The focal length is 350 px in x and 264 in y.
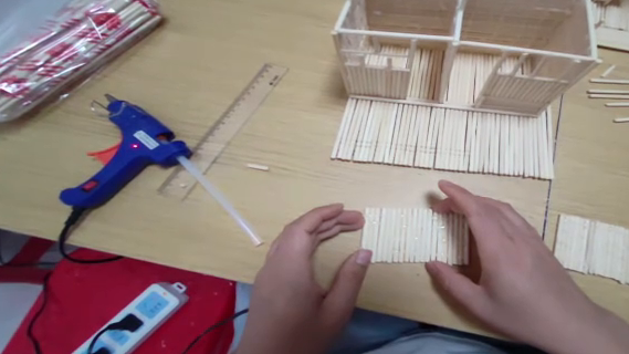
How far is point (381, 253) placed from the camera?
307 mm

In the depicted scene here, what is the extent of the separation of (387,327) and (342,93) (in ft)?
1.198

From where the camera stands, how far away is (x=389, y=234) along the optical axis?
31.1 centimetres

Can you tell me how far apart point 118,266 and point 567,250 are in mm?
647

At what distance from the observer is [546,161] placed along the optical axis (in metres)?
0.299

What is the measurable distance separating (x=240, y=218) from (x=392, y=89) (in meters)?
0.213

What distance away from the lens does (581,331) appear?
0.674 feet

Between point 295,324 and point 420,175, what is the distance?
183 millimetres

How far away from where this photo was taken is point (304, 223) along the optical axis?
267 millimetres

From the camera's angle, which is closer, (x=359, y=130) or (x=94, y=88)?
(x=359, y=130)

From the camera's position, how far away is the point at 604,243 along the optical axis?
27.2 centimetres

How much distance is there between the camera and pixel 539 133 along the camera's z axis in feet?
1.006

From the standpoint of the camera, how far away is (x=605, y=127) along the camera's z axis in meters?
0.298

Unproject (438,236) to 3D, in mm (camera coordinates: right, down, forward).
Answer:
(109, 69, 300)

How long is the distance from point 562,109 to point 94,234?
474 millimetres

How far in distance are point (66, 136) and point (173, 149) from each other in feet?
0.403

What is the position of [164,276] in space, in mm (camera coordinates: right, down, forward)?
(-220, 198, 642)

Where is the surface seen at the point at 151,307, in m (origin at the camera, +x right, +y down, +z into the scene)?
(-0.212, 0.232, 0.582)

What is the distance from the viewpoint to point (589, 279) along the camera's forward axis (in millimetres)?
268

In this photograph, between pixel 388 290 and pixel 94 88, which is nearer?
pixel 388 290
